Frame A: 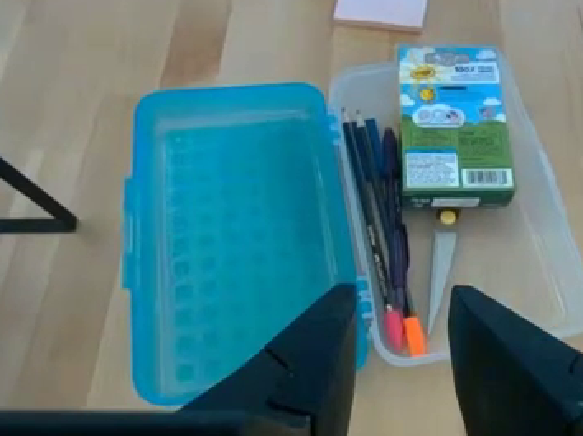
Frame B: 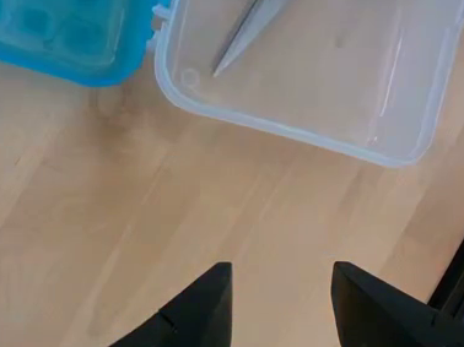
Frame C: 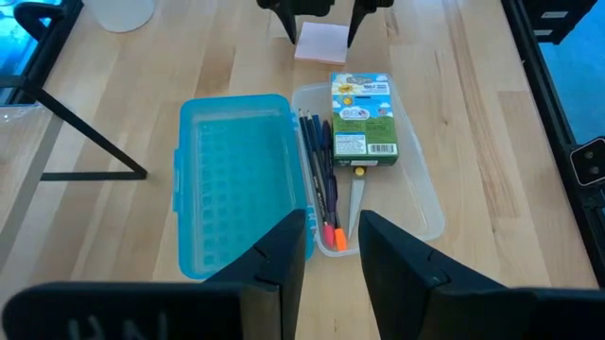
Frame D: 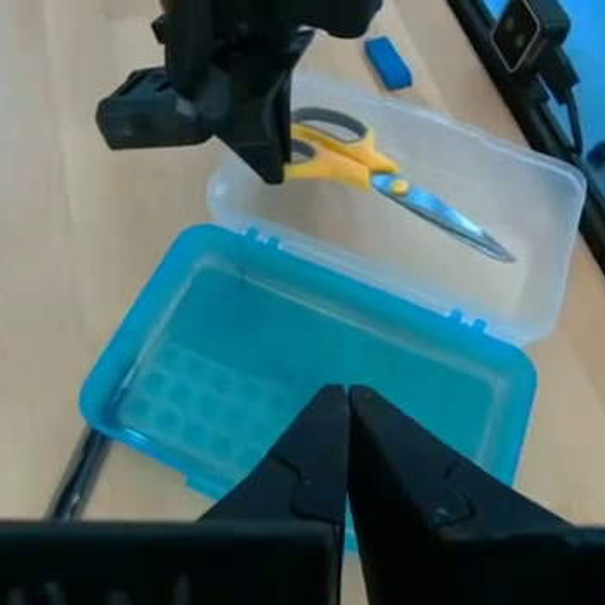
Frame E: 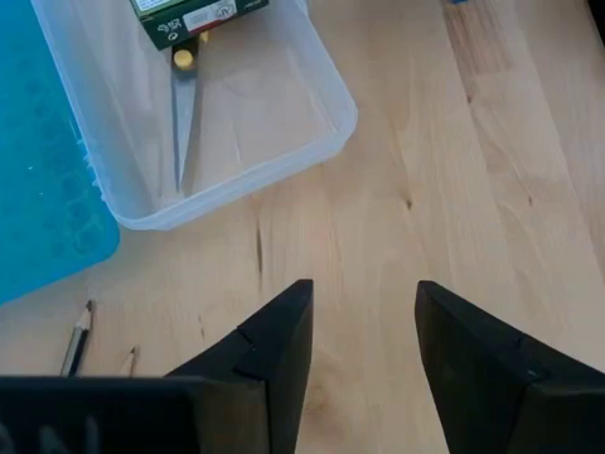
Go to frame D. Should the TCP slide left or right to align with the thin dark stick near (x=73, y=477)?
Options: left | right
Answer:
left
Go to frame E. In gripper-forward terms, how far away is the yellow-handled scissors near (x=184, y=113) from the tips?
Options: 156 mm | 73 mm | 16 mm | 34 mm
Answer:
156 mm
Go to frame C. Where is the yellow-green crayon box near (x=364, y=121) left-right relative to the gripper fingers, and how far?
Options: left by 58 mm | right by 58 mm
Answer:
right by 58 mm
